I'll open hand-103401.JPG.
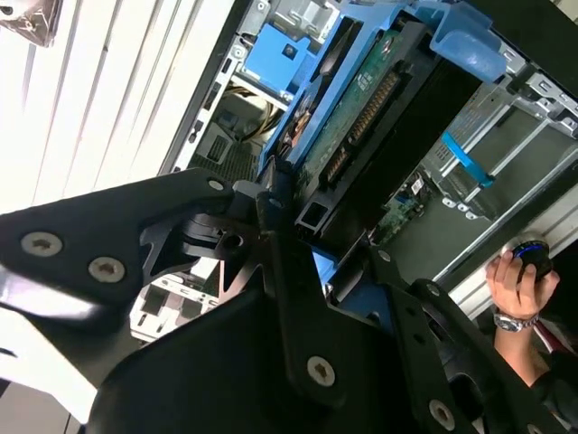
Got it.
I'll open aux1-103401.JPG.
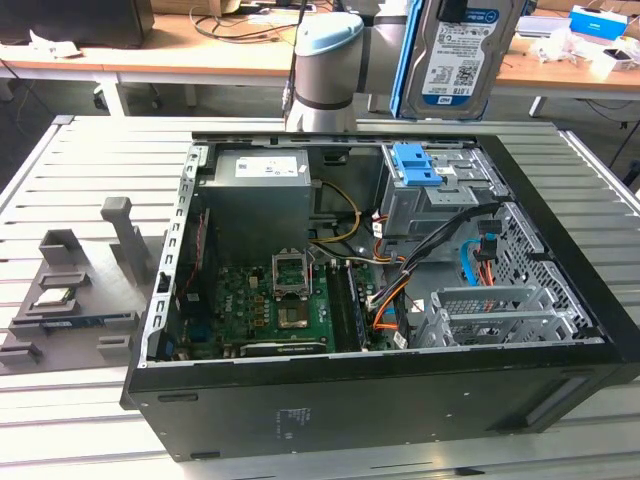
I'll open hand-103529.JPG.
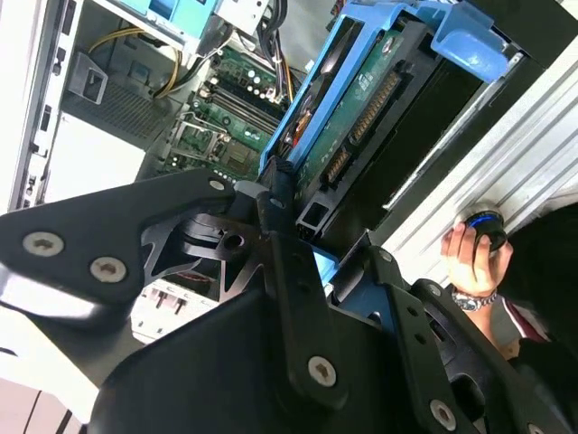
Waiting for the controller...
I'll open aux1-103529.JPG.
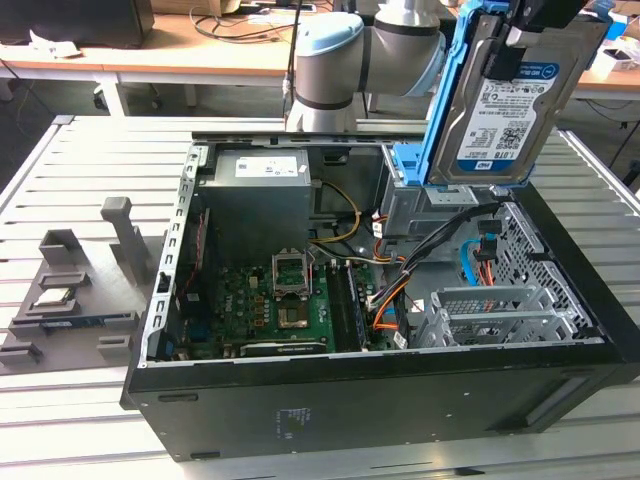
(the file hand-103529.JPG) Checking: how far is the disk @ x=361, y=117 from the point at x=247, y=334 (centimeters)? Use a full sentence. As the crow flies, the disk @ x=361, y=117 to the point at x=247, y=334 is 7.3 cm.
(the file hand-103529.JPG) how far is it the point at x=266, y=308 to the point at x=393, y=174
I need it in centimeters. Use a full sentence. A straight line from the point at x=266, y=308 to the point at x=393, y=174 would be 6.4 cm long.
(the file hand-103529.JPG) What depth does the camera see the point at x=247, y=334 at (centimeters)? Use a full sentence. The point at x=247, y=334 appears at a camera distance of 7.2 cm.
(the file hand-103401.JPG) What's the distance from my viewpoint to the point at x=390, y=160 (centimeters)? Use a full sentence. The point at x=390, y=160 sits 11.2 cm from the camera.
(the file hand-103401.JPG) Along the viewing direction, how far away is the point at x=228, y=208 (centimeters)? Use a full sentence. In camera coordinates, the point at x=228, y=208 has a depth of 11.3 cm.
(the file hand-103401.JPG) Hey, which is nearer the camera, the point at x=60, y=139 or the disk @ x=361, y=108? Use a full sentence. For the point at x=60, y=139 versus the disk @ x=361, y=108, closer to the camera is the disk @ x=361, y=108.
